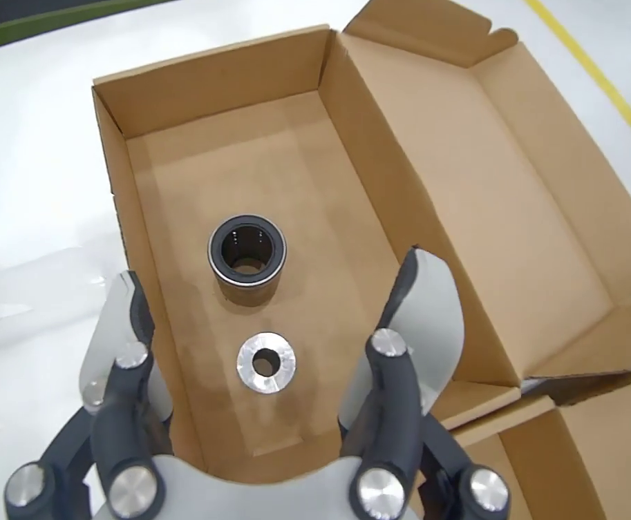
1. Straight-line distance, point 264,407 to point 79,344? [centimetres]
15.5
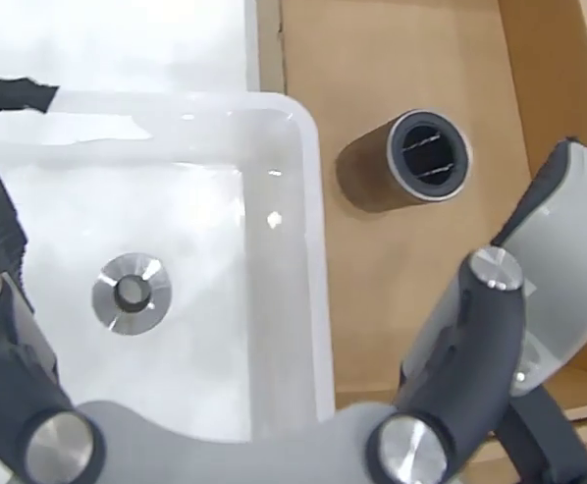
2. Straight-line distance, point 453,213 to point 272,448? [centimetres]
29.3
